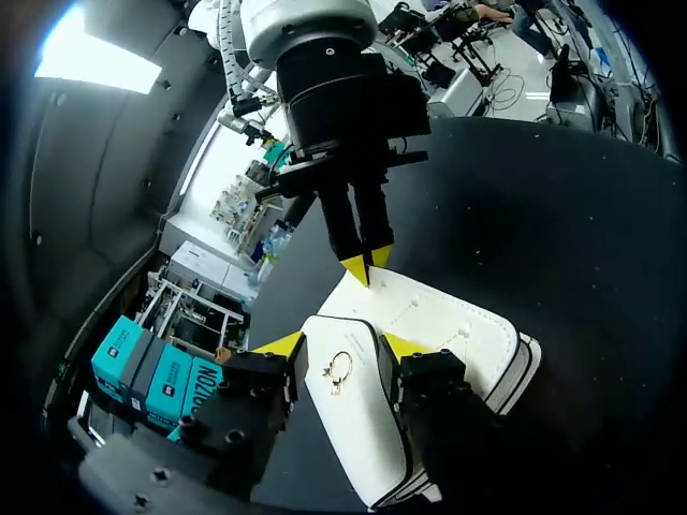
camera range to point (x=496, y=304) ... 12.4 centimeters
camera-to-clasp seen at (x=338, y=371) distance ... 15.1 centimeters
camera depth of point (x=404, y=260) ... 22.6 centimeters
